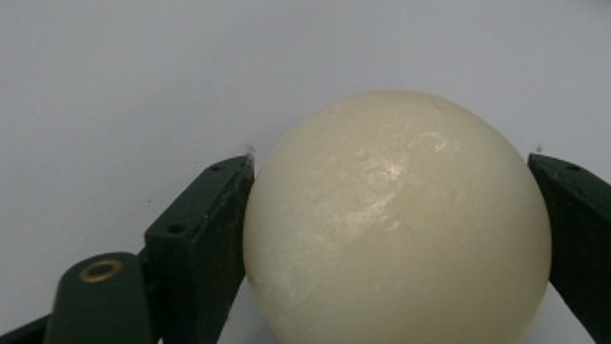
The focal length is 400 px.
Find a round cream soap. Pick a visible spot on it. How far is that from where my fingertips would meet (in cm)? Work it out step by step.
Where the fingertips would meet: at (381, 185), depth ~ 11.4 cm
Round cream soap: at (398, 229), depth ~ 7.3 cm
Forward = object depth - fingertip depth = 7.3 - 11.4 = -4.1 cm
Right of the fingertips ~ 0.0 cm
Down from the fingertips ~ 0.5 cm
Total distance = sqrt(forward**2 + right**2 + down**2) = sqrt((-4.1)**2 + 0.0**2 + 0.5**2) = 4.1 cm
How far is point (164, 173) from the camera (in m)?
0.131
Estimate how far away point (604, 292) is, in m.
0.072
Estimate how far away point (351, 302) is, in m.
0.071
